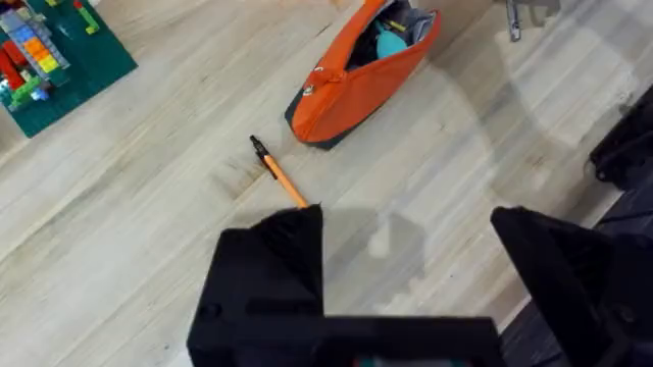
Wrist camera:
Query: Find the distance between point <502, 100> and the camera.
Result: 51.5 centimeters
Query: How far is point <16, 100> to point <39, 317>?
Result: 25.9 centimeters
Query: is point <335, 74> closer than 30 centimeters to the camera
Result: No
